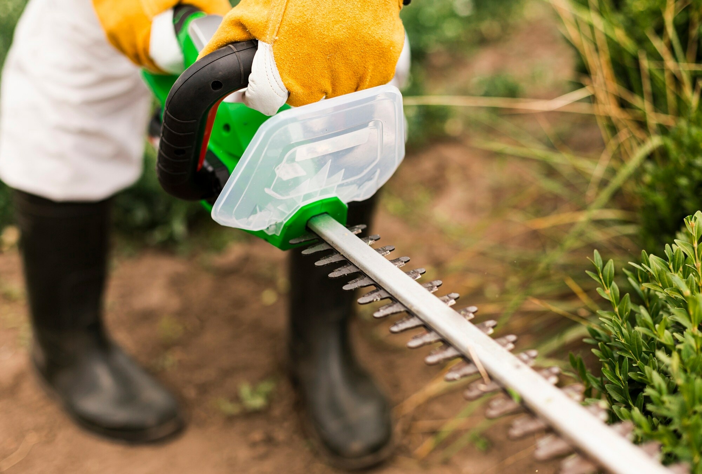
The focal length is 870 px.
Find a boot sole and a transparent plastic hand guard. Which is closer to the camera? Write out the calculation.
Boot sole: at (107, 432), depth ≈ 131.6 cm
Transparent plastic hand guard: at (314, 158), depth ≈ 87.2 cm
Depths: 87.2 < 131.6
Closer to the camera: transparent plastic hand guard
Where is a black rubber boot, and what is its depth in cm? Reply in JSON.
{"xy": [333, 366], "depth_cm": 134.8}
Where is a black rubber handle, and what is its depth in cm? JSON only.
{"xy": [198, 120], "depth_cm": 85.9}
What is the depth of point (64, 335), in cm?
130.0
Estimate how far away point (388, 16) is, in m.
0.851
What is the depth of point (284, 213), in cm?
90.7
